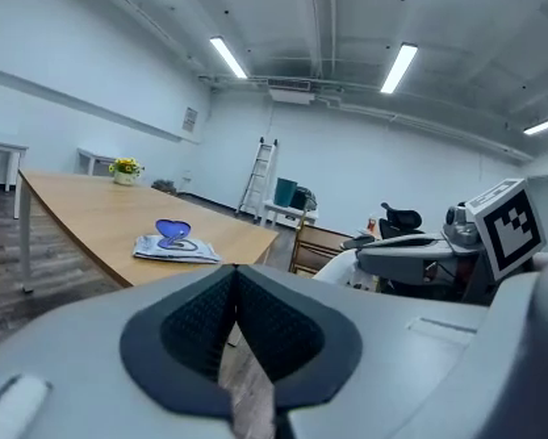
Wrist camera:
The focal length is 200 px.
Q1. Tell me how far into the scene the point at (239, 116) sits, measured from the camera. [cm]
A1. approx. 431.7 cm

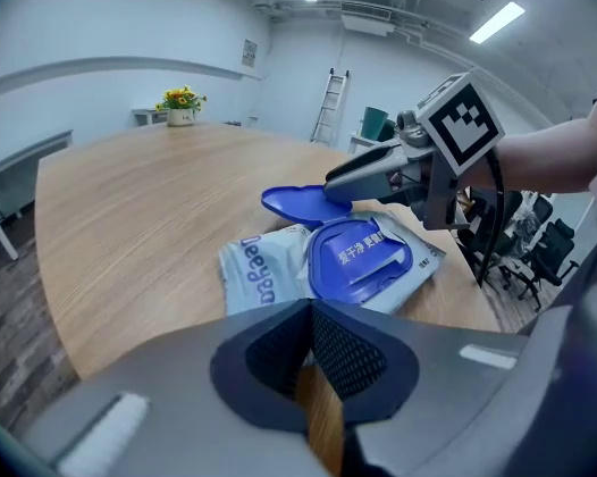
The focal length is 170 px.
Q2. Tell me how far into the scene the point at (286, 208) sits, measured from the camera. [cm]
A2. approx. 17.1 cm

